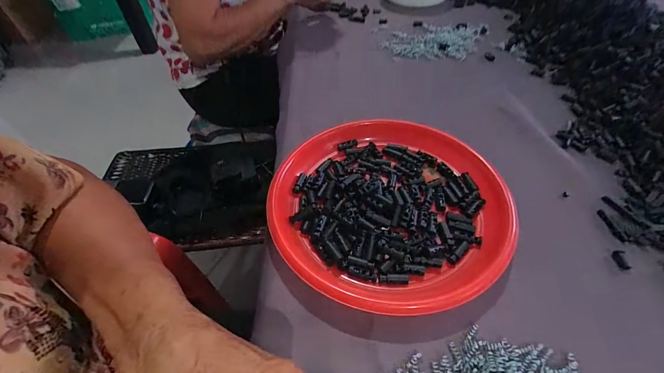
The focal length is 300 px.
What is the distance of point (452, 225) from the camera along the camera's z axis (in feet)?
0.940

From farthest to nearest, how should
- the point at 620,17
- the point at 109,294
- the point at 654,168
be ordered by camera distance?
the point at 620,17 → the point at 654,168 → the point at 109,294

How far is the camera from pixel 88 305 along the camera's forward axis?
0.660 feet

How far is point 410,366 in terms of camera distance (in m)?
0.216

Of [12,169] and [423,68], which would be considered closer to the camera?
[12,169]

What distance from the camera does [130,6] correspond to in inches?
50.23

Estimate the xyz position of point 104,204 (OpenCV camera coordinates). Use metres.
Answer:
(-0.188, 0.015, 0.248)

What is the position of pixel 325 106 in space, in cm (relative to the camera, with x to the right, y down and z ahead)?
(-1.3, -16.7, 62.6)

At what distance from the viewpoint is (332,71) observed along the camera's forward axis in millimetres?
538

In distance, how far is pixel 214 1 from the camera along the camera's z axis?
0.531m

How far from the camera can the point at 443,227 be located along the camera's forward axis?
0.285 m

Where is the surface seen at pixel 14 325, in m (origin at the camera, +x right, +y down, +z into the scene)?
(-0.173, 0.076, 0.163)

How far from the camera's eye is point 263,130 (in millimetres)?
735

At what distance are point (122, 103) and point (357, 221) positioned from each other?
78.07 inches

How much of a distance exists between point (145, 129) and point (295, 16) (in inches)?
61.48

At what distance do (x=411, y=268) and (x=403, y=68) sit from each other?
41.1 centimetres

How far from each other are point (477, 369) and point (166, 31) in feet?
2.395

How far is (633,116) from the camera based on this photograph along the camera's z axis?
0.365 meters

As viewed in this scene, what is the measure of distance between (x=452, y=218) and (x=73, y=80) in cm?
212.0

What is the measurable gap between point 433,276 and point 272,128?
563 millimetres

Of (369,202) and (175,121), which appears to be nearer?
(369,202)

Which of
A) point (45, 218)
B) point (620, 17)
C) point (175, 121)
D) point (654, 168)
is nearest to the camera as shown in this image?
point (45, 218)

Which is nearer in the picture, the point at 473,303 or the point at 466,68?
the point at 473,303
